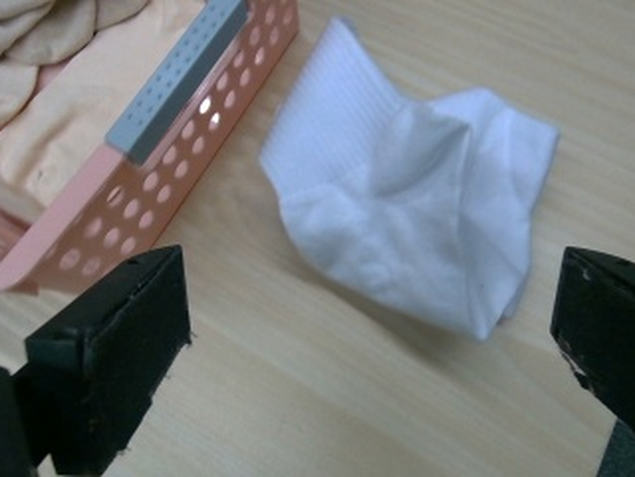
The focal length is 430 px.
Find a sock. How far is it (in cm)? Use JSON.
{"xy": [419, 223], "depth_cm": 17.3}
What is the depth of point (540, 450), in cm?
19.1
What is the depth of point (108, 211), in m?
0.175
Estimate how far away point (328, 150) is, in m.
0.193
